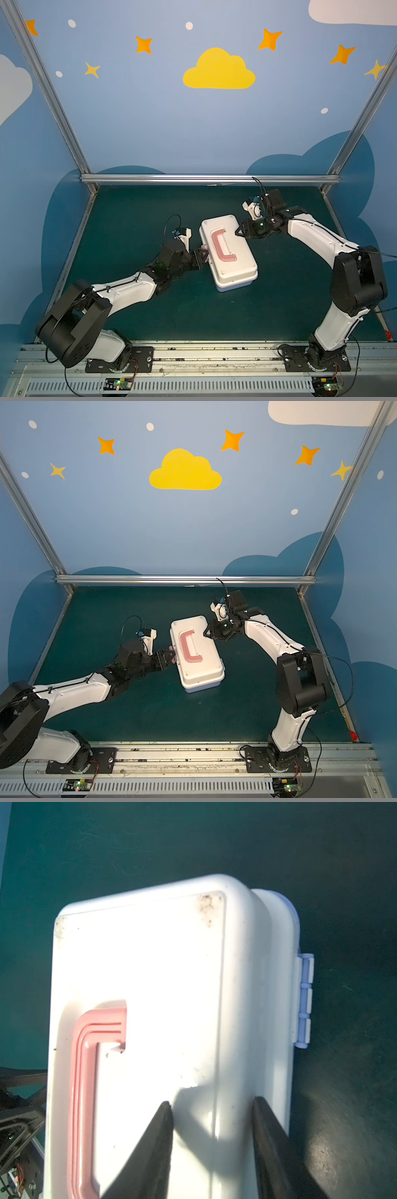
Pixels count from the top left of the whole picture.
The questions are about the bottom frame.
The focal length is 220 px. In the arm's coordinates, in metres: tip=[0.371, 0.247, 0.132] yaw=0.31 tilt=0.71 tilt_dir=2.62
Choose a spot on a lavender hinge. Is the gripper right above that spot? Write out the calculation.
Lavender hinge: pixel (306, 1001)
Where the gripper would land: (203, 1117)
Error right in the image ≈ 0.037 m
Error up in the image ≈ 0.046 m
Image right, in the arm's axes = (cos(yaw), sin(yaw)) = (cos(0.31), sin(0.31)) = (0.952, 0.305)
Image up, in the arm's axes = (-sin(yaw), cos(yaw)) = (-0.305, 0.952)
Move = error right × image right + error up × image up = 0.037 × (0.952, 0.305) + 0.046 × (-0.305, 0.952) = (0.021, 0.055) m
New position = tip + move = (0.371, 0.247) + (0.021, 0.055) = (0.392, 0.302) m
Distance to move = √(0.021² + 0.055²) = 0.059 m
Lined up (within 0.02 m)? 0.059 ≥ 0.02, so no
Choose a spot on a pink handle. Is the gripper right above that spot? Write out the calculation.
Pink handle: pixel (82, 1076)
Where the gripper would land: (203, 1117)
Error right in the image ≈ -0.078 m
Error up in the image ≈ 0.005 m
Image right, in the arm's axes = (cos(yaw), sin(yaw)) = (cos(0.31), sin(0.31)) = (0.952, 0.305)
Image up, in the arm's axes = (-sin(yaw), cos(yaw)) = (-0.305, 0.952)
Move = error right × image right + error up × image up = -0.078 × (0.952, 0.305) + 0.005 × (-0.305, 0.952) = (-0.076, -0.019) m
New position = tip + move = (0.371, 0.247) + (-0.076, -0.019) = (0.295, 0.228) m
Distance to move = √((-0.076)² + (-0.019)²) = 0.078 m
Lined up (within 0.02 m)? 0.078 ≥ 0.02, so no
